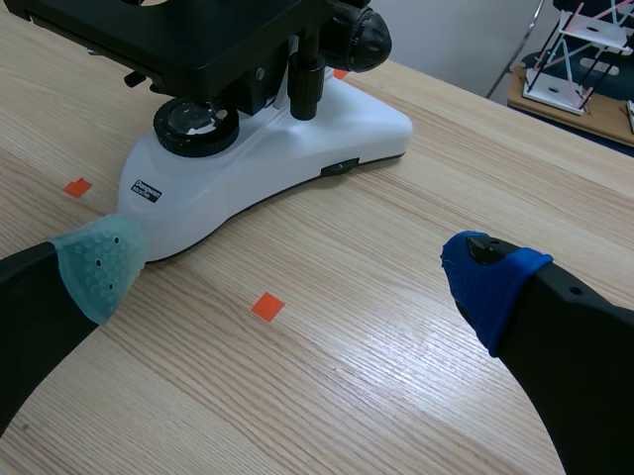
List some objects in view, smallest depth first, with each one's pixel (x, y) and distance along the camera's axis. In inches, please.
white plastic stand: [178, 201], 11.4 in
orange tape square: [267, 307], 12.2 in
white microscope: [259, 112], 13.0 in
orange tape square: [75, 189], 14.0 in

